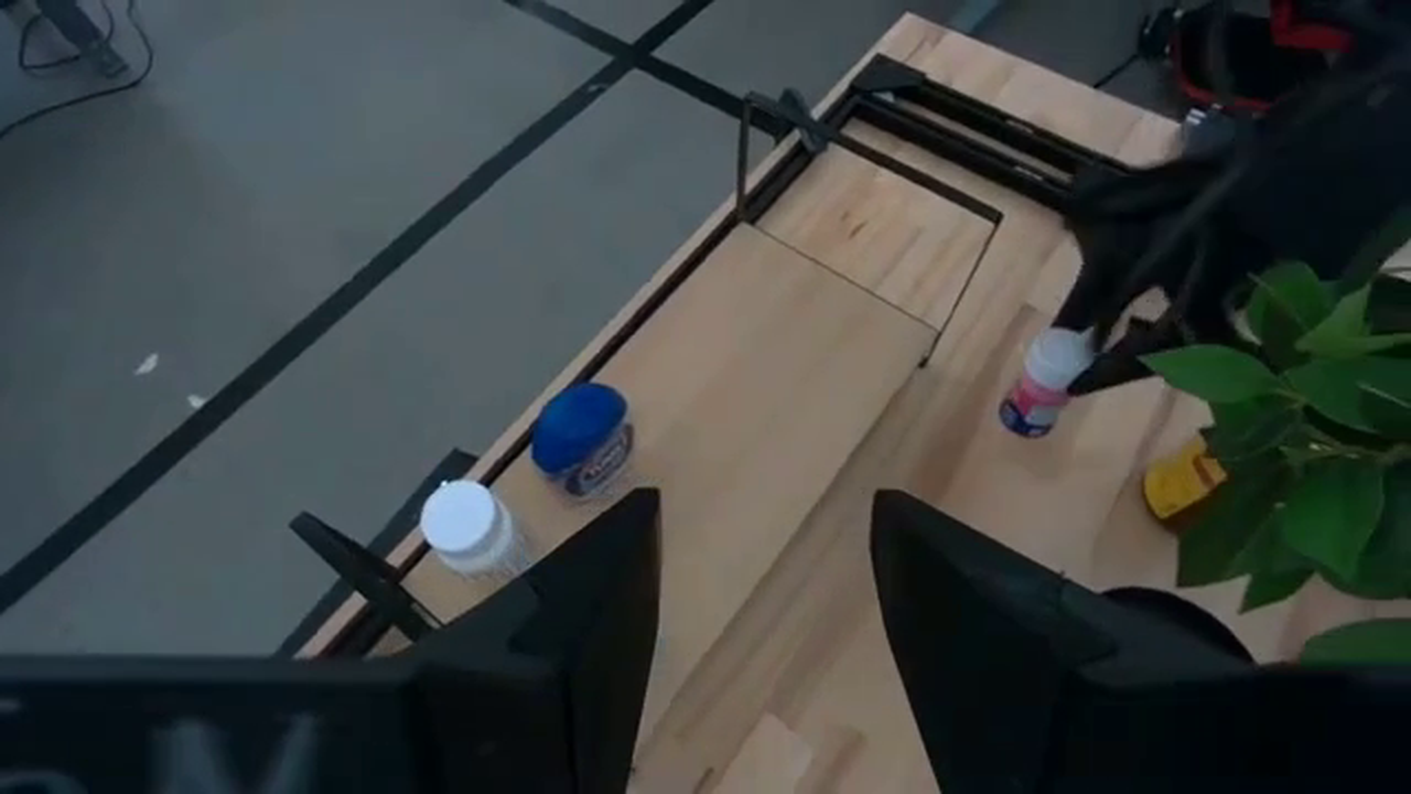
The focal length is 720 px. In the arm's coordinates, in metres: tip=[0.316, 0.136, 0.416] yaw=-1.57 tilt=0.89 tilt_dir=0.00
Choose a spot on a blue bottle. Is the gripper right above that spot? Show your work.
Blue bottle: at (580, 453)
Where the gripper would land: (735, 763)
Gap right in the picture ≈ -0.095 m
Gap up in the picture ≈ 0.166 m
Picture right, in the arm's axes = (cos(yaw), sin(yaw)) = (cos(-1.57), sin(-1.57)) = (0.001, -1.000)
Picture up, in the arm's axes = (-sin(yaw), cos(yaw)) = (1.000, 0.001)
Move = gap right · picture right + gap up · picture up = -0.095 · (0.001, -1.000) + 0.166 · (1.000, 0.001) = (0.166, 0.095) m
Goal = tip + move = (0.316, 0.136) + (0.166, 0.095) = (0.482, 0.231) m
Length of the move = √(0.166² + 0.095²) = 0.191 m
Lined up (within 0.02 m)? 0.191 ≥ 0.02, so no
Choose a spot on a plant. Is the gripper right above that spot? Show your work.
Plant: at (1306, 517)
Where the gripper would land: (735, 763)
Gap right in the picture ≈ 0.144 m
Gap up in the picture ≈ 0.029 m
Picture right, in the arm's axes = (cos(yaw), sin(yaw)) = (cos(-1.57), sin(-1.57)) = (0.001, -1.000)
Picture up, in the arm's axes = (-sin(yaw), cos(yaw)) = (1.000, 0.001)
Move = gap right · picture right + gap up · picture up = 0.144 · (0.001, -1.000) + 0.029 · (1.000, 0.001) = (0.029, -0.144) m
Goal = tip + move = (0.316, 0.136) + (0.029, -0.144) = (0.345, -0.008) m
Length of the move = √(0.029² + (-0.144)²) = 0.147 m
Lined up (within 0.02 m)? 0.147 ≥ 0.02, so no
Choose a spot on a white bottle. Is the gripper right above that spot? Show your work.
White bottle: at (477, 541)
Where the gripper would land: (735, 763)
Gap right in the picture ≈ -0.146 m
Gap up in the picture ≈ 0.103 m
Picture right, in the arm's axes = (cos(yaw), sin(yaw)) = (cos(-1.57), sin(-1.57)) = (0.001, -1.000)
Picture up, in the arm's axes = (-sin(yaw), cos(yaw)) = (1.000, 0.001)
Move = gap right · picture right + gap up · picture up = -0.146 · (0.001, -1.000) + 0.103 · (1.000, 0.001) = (0.103, 0.146) m
Goal = tip + move = (0.316, 0.136) + (0.103, 0.146) = (0.419, 0.282) m
Length of the move = √(0.103² + 0.146²) = 0.179 m
Lined up (within 0.02 m)? 0.179 ≥ 0.02, so no
